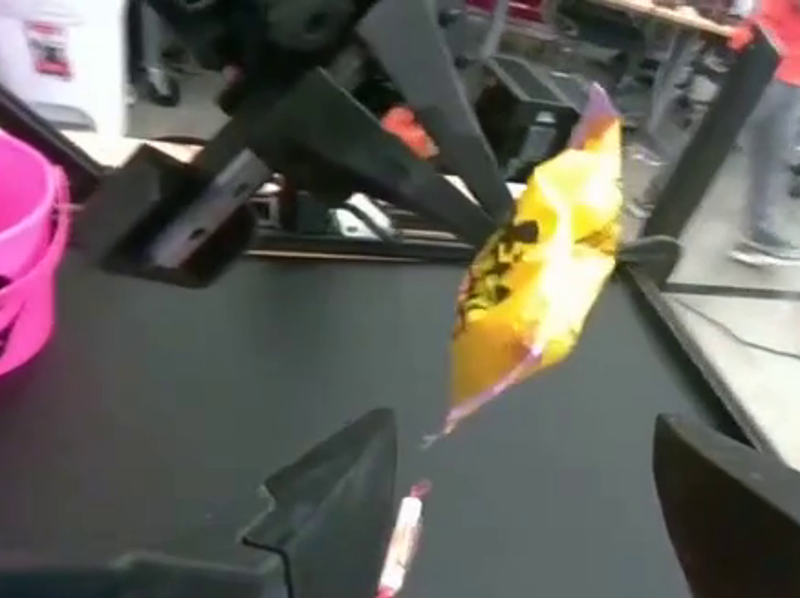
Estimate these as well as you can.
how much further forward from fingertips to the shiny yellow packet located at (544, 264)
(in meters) 0.014 m.
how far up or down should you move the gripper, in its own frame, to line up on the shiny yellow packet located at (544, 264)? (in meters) 0.028 m up.
